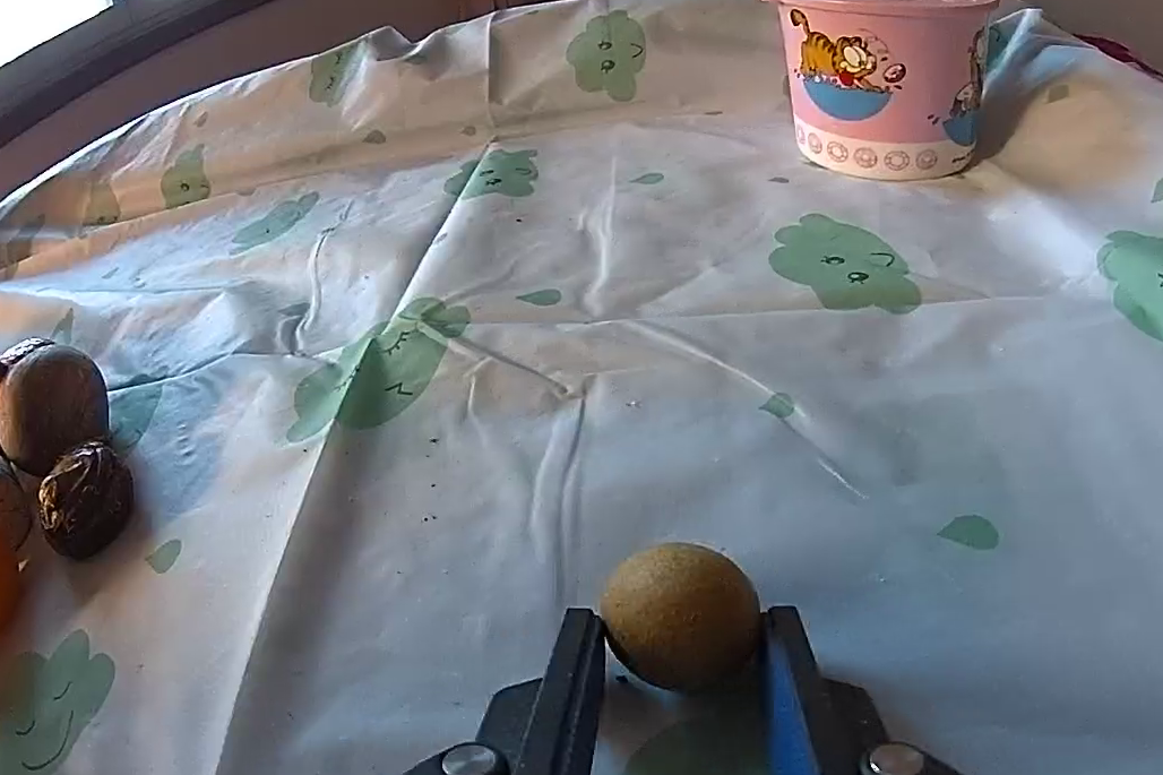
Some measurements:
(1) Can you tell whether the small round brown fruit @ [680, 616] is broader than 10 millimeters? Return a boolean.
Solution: true
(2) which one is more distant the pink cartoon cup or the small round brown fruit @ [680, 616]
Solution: My answer is the pink cartoon cup.
